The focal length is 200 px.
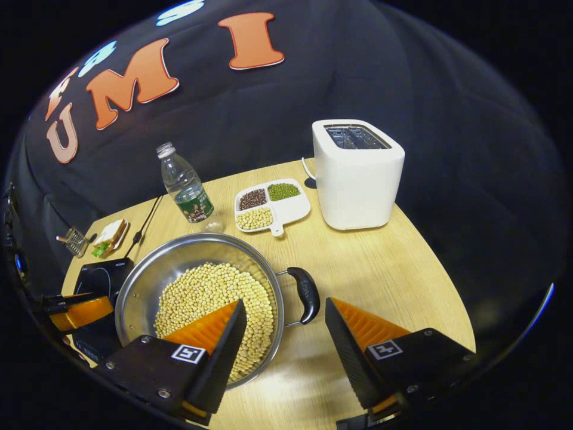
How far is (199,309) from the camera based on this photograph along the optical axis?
0.781 feet

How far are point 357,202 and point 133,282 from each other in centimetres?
39.6

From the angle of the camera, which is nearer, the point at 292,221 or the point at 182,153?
the point at 292,221

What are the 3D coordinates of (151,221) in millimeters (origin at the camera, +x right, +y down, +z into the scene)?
(-387, 10, 472)

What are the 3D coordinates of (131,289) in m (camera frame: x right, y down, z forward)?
(-0.256, 0.132, 0.224)

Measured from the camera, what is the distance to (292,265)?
0.298 meters

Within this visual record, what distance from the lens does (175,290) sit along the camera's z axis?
0.266 meters

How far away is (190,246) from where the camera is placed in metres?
0.292

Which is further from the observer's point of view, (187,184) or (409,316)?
(187,184)

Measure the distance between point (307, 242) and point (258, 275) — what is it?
11.5 cm

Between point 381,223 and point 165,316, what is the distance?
15.99 inches

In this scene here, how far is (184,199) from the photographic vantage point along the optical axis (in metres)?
0.295

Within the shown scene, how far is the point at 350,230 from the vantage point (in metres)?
0.337

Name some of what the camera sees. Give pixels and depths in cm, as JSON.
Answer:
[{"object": "pot", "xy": [148, 286], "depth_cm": 25.2}]

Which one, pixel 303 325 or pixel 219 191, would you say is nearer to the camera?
pixel 303 325

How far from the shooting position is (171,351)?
0.053 metres

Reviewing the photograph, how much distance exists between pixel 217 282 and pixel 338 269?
7.34 inches

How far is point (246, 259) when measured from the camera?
0.265 meters
